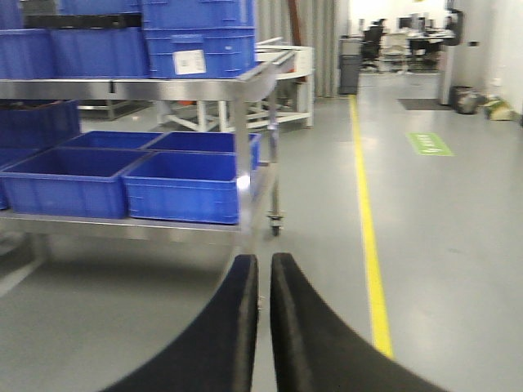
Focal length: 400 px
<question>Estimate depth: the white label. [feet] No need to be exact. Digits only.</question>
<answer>4</answer>
